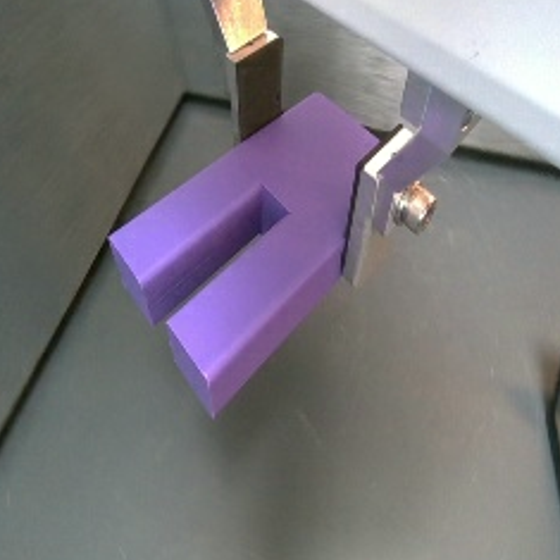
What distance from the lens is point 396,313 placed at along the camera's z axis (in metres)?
0.209

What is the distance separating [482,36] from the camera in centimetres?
6.1

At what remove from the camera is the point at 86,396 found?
0.183 m

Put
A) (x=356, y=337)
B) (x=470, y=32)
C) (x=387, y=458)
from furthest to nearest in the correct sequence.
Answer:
1. (x=356, y=337)
2. (x=387, y=458)
3. (x=470, y=32)

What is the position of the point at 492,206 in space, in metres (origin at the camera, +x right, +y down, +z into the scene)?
(0.144, -0.038, 0.251)

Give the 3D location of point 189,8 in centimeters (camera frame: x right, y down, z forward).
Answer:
(-7.0, -15.9, 28.9)

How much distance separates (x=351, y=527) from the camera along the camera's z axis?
0.157 m

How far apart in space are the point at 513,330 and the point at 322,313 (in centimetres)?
10.6

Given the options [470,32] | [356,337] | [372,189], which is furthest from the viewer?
[356,337]

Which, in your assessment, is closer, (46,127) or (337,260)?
(337,260)

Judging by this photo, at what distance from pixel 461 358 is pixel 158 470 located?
0.514 ft

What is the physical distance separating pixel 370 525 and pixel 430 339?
82 millimetres

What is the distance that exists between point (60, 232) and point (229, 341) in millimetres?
138

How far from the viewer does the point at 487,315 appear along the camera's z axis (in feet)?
0.687

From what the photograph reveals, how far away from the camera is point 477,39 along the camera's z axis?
61 mm

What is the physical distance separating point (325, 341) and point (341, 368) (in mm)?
14

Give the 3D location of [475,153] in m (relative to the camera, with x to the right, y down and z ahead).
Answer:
(0.143, -0.069, 0.270)

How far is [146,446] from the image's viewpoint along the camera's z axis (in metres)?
0.172

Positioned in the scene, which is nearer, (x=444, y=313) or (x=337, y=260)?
(x=337, y=260)

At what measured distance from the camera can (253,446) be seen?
0.567 feet

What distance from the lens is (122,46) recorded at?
0.254 m

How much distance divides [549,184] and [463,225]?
79 mm

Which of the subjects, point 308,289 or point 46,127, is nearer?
point 308,289
